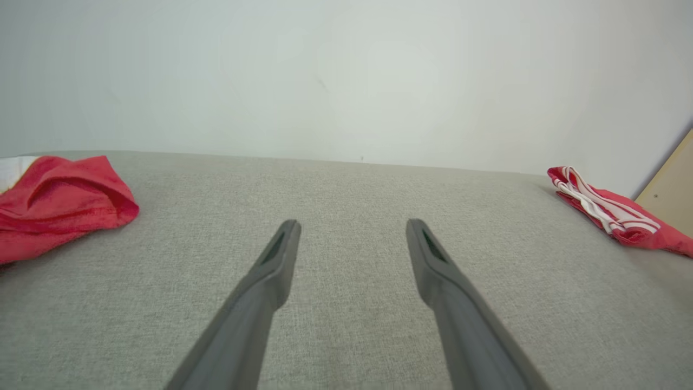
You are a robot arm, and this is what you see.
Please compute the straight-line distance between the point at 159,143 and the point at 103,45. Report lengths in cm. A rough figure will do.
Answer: 20 cm
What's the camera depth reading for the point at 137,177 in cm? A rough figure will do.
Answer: 29 cm
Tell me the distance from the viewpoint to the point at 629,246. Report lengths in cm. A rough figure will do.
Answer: 31 cm
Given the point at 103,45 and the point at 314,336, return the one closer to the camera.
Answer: the point at 314,336
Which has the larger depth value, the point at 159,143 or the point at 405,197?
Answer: the point at 159,143
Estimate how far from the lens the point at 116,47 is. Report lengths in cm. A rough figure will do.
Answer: 47 cm
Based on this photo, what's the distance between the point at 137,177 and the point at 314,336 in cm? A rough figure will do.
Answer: 27 cm
